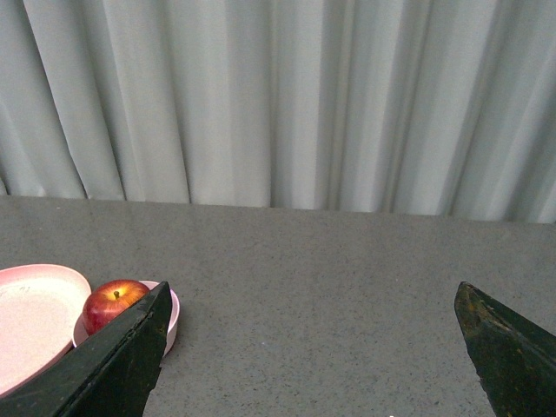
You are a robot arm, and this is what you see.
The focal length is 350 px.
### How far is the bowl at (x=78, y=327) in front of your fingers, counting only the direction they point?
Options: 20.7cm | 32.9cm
20.7cm

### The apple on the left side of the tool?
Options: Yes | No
Yes

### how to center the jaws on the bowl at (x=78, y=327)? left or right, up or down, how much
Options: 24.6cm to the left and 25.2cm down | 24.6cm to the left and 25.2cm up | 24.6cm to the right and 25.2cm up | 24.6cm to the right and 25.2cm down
24.6cm to the left and 25.2cm down

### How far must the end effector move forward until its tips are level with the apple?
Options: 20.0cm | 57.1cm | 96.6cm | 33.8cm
20.0cm

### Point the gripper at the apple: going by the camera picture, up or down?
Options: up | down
down

